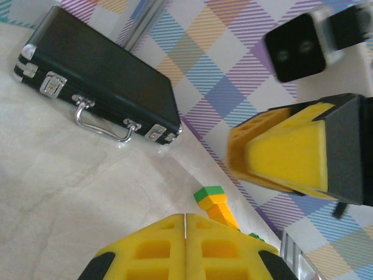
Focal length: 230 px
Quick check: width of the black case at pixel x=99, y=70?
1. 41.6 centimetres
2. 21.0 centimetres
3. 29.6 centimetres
3. 29.6 centimetres
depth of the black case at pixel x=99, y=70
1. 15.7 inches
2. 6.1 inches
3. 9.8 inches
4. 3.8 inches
1. 15.7 inches
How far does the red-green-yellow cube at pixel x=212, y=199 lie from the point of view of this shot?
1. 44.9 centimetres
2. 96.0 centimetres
1. 44.9 centimetres
